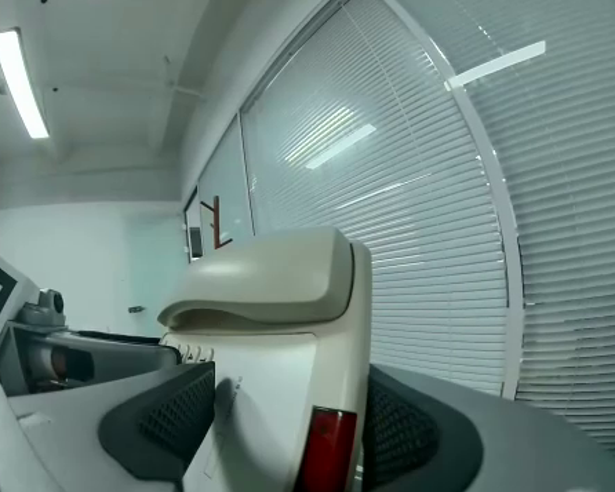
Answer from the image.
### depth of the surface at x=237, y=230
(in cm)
144.1 centimetres

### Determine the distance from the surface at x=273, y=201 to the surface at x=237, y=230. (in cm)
46.6 centimetres

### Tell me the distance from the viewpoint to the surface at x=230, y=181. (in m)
1.539 metres

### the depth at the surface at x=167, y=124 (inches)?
98.6 inches

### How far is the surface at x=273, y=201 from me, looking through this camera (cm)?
112.3 centimetres

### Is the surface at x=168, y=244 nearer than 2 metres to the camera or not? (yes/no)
no

